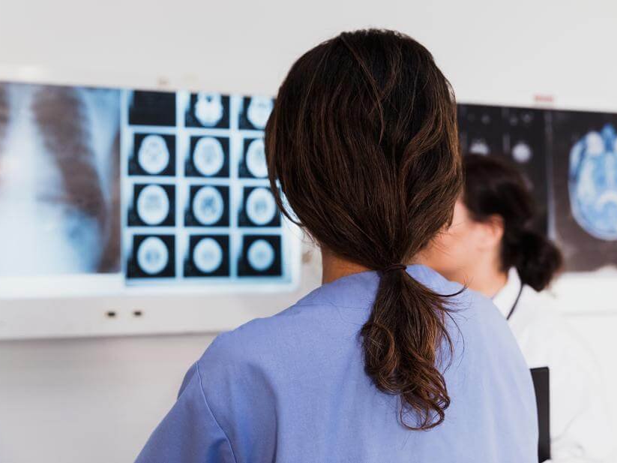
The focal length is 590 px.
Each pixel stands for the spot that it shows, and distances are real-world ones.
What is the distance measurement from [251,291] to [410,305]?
763 millimetres

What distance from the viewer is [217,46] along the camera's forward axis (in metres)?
1.33

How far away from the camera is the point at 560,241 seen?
1.55 meters

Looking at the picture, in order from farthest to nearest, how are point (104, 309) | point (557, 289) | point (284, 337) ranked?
point (557, 289) > point (104, 309) > point (284, 337)

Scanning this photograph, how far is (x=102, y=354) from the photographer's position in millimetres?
1261

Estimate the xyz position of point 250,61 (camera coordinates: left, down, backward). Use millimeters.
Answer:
(132, -389, -1354)

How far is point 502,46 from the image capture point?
1530mm

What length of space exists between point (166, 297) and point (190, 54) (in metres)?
0.54

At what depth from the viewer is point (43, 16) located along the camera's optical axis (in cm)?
123

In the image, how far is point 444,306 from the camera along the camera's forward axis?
0.61m

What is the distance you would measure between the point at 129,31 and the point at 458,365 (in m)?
1.03

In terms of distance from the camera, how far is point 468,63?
151 cm

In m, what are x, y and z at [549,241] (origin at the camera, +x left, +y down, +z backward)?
(-0.59, 0.02, -1.45)

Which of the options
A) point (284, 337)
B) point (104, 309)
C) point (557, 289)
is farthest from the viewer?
point (557, 289)

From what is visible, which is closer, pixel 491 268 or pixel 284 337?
pixel 284 337

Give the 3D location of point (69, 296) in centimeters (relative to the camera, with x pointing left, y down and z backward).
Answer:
(48, 13, -119)

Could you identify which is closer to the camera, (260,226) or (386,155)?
(386,155)

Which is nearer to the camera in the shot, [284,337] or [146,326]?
[284,337]

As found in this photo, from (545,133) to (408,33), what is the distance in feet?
1.48

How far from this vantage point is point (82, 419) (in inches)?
49.0

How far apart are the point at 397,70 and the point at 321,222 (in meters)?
0.17

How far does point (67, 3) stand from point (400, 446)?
113 cm

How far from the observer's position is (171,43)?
1.30 metres
